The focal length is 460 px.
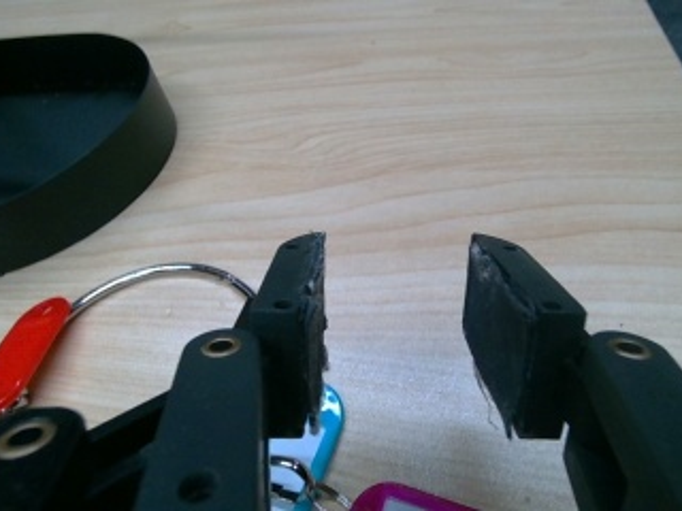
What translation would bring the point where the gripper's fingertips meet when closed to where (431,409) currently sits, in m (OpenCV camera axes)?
(0.013, 0.037, 0.017)

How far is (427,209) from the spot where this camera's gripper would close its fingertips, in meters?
0.07

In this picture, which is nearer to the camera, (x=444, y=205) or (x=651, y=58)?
(x=444, y=205)

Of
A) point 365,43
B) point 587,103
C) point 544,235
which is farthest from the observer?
point 365,43

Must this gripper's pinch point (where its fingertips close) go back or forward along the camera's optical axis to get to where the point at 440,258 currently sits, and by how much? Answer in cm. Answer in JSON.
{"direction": "forward", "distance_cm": 5.1}

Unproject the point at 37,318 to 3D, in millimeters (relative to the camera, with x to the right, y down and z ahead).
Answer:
(-106, 22, 165)

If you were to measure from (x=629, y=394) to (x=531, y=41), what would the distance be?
9.66 inches

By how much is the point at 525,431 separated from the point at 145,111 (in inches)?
7.94

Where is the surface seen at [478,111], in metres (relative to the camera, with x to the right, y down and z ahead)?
(0.065, -0.068, 0.215)

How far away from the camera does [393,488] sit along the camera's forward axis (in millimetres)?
114

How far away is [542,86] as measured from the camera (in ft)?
0.72

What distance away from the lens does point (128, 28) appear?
1.147 feet

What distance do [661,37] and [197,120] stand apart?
24.7 cm

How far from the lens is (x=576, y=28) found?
9.89 inches

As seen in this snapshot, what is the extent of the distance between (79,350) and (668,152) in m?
0.23

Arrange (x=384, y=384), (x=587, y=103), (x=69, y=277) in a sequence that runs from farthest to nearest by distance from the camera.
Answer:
(x=587, y=103)
(x=69, y=277)
(x=384, y=384)

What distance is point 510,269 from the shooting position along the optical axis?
0.272 ft

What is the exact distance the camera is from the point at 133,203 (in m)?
0.21

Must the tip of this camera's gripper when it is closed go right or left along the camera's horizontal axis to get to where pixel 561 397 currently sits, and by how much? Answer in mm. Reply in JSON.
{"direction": "right", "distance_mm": 23}

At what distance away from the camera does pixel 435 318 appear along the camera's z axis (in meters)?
0.15

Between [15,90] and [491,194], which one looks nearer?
[491,194]

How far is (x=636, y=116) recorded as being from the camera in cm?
19.7

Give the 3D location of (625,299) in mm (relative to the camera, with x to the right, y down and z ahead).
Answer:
(89, 14, 141)

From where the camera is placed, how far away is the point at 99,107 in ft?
0.88

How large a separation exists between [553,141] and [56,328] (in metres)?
0.20

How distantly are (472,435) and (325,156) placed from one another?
0.14m

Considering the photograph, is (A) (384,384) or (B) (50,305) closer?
(A) (384,384)
